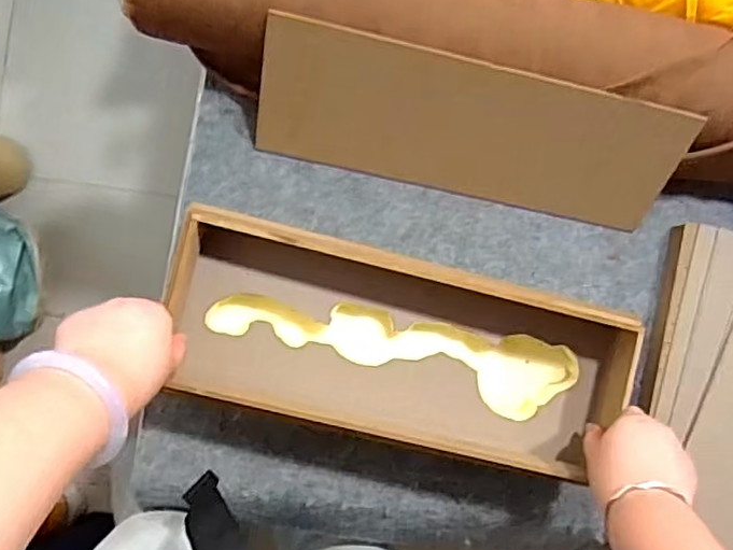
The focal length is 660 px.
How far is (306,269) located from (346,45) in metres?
0.205

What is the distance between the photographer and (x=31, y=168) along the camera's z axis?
4.472 ft

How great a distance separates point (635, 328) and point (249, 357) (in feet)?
1.180

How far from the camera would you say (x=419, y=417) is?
64.3cm

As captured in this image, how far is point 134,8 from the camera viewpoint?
590mm

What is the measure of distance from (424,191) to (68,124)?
96.9cm

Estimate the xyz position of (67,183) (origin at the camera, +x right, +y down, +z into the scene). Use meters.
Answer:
(-0.605, -0.186, 1.367)

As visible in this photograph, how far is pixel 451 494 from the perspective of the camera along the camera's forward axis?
0.693 m

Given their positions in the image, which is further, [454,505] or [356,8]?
[454,505]

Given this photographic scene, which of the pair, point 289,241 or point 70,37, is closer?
point 289,241

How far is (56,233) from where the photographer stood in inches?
53.48

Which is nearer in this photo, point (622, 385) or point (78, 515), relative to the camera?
point (622, 385)

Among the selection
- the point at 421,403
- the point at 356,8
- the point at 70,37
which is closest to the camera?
the point at 356,8

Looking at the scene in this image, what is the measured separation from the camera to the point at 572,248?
0.703 meters

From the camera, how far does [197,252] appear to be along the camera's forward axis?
24.19 inches

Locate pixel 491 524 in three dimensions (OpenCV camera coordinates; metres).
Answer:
(0.133, 0.265, 0.698)

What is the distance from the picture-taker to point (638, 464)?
523 mm

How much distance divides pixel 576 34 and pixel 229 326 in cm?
41.6

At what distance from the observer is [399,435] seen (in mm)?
615

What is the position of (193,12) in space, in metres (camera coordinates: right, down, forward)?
(-0.152, -0.232, 0.586)

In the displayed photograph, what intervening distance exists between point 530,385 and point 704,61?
35.6 centimetres

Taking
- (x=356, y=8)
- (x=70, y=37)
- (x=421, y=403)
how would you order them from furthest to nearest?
(x=70, y=37) → (x=421, y=403) → (x=356, y=8)

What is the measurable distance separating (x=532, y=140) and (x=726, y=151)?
0.619 feet
